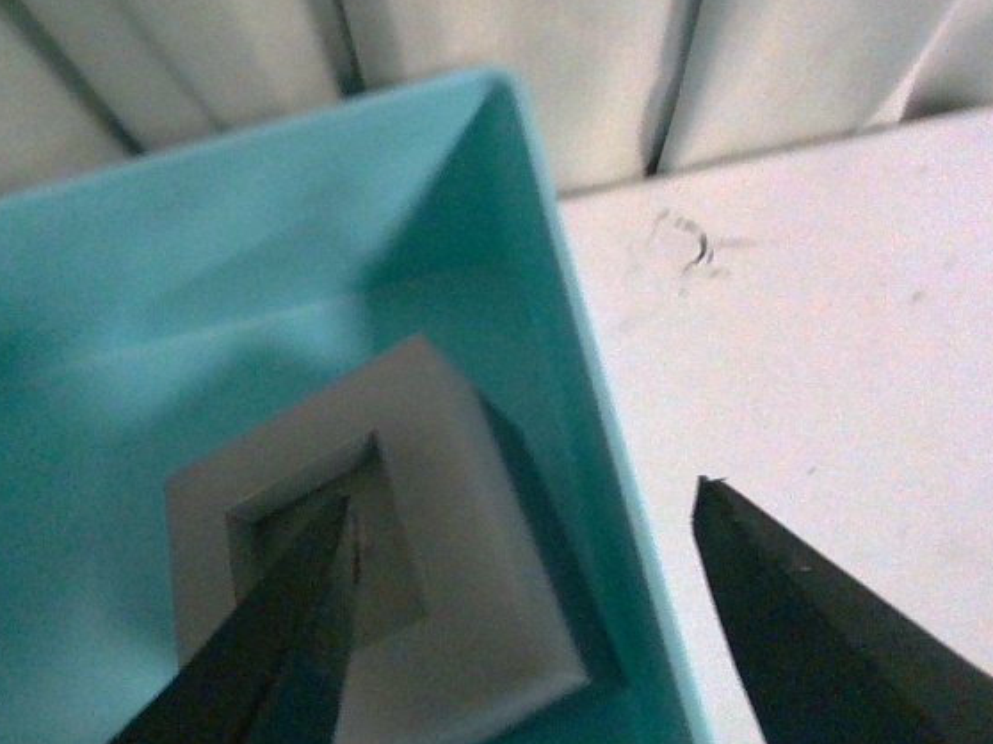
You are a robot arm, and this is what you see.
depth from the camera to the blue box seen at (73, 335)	31.2 cm
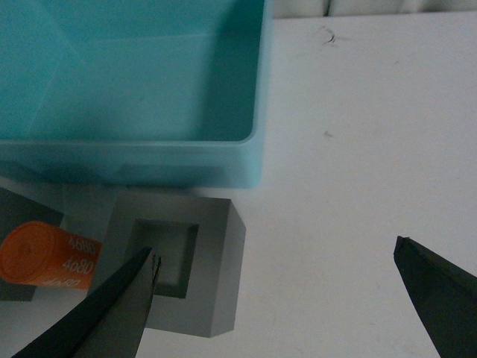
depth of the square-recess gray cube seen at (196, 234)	20.9 cm
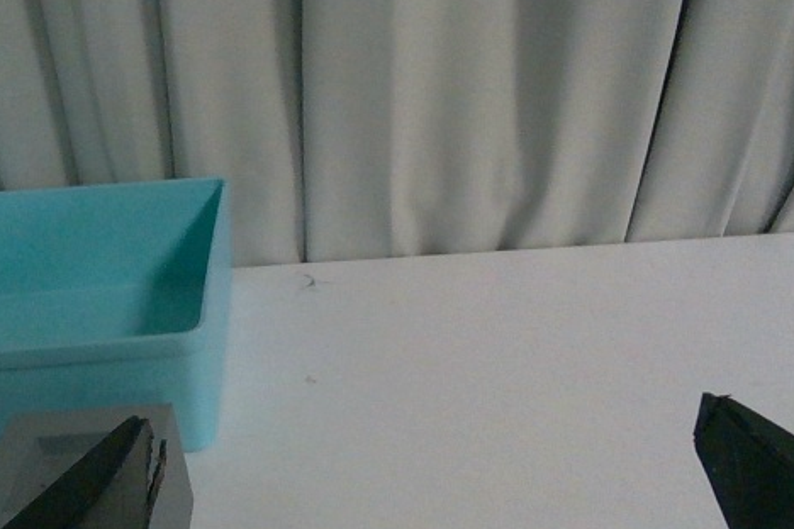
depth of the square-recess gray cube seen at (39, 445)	35.4 cm
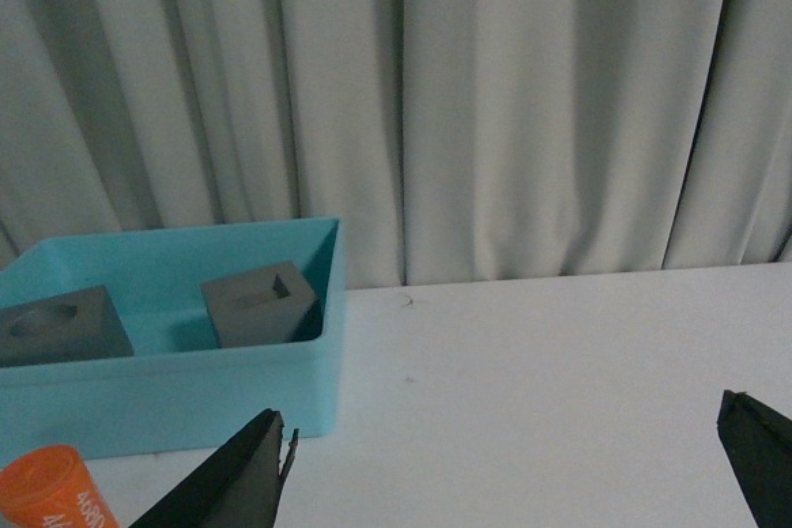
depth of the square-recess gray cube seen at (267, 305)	47.0 cm
